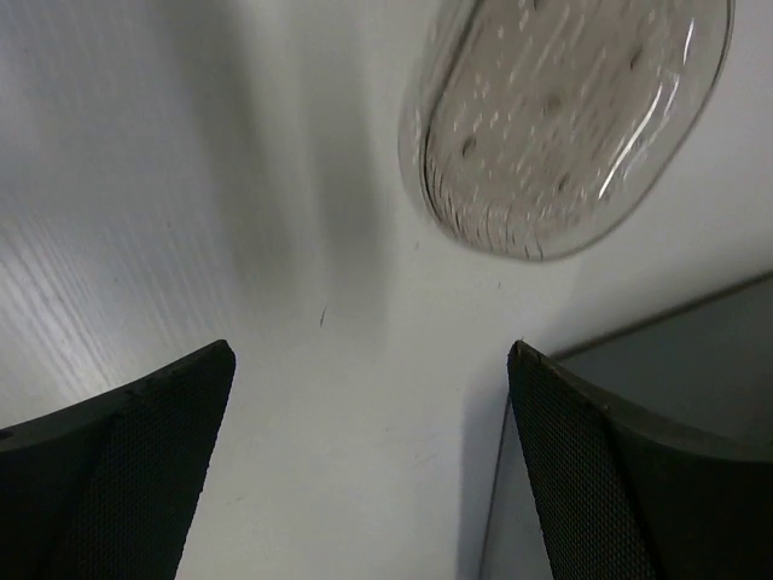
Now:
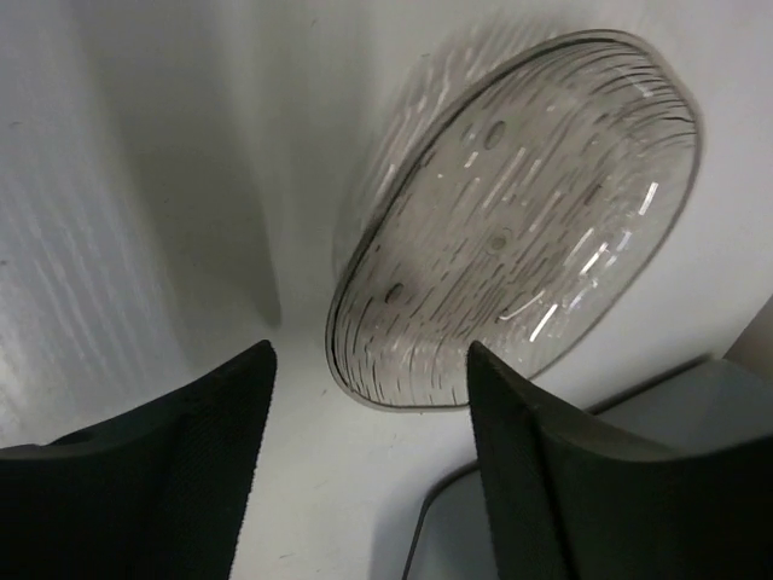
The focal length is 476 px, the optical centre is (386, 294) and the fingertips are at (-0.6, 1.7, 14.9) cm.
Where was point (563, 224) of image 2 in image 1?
[611, 89]
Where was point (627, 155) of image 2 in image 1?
[665, 13]
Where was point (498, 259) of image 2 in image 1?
[555, 121]
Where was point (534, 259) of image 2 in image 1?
[588, 124]
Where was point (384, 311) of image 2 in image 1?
[462, 166]
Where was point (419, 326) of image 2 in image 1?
[493, 185]
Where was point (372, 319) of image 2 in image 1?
[452, 173]
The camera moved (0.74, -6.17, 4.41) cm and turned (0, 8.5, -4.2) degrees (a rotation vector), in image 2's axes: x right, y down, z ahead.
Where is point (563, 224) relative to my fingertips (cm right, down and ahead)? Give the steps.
In image 1: (611, 89)
Lens distortion: small
Corrected for the turn = (611, 89) rotated by (0, -8.5, 4.2) degrees = (543, 114)
Shift in y = 114 - 224 = -110 px
Pixels from centre = 114 - 294 = -180 px
Depth = (focal length × move down - pixels from centre × move ahead) / shift = (476 × (-6.17) - (-180) × 4.41) / (-110) = (-2936.92 - (-793.8)) / (-110) = -2143.12 / (-110) = 19.5 cm
Right of the camera = (x - centre x) × depth / focal length = (563 - 386) × 19.5 / 476 = 7.3 cm
Down from the camera = (y - centre y) × depth / focal length = (224 - 294) × 19.5 / 476 = -2.9 cm
From the fingertips = (right, down, depth) - fingertips = (7.3, -2.9, 19.5) - (-0.6, 1.7, 14.9) = (7.9, -4.6, 4.6) cm
Would the fingertips close on that exact spot? no
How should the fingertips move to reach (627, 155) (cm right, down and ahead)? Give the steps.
In image 1: (665, 13)
Lens distortion: small
Corrected for the turn = (665, 13) rotated by (0, -8.5, 4.2) degrees = (595, 51)
Shift in y = 51 - 155 = -104 px
Pixels from centre = 51 - 294 = -243 px
Depth = (focal length × move down - pixels from centre × move ahead) / shift = (476 × (-6.17) - (-243) × 4.41) / (-104) = (-2936.92 - (-1071.63)) / (-104) = -1865.29 / (-104) = 17.9 cm
Right of the camera = (x - centre x) × depth / focal length = (627 - 386) × 17.9 / 476 = 9.1 cm
Down from the camera = (y - centre y) × depth / focal length = (155 - 294) × 17.9 / 476 = -5.2 cm
From the fingertips = (right, down, depth) - fingertips = (9.1, -5.2, 17.9) - (-0.6, 1.7, 14.9) = (9.7, -6.9, 3.0) cm
Would the fingertips close on that exact spot? no
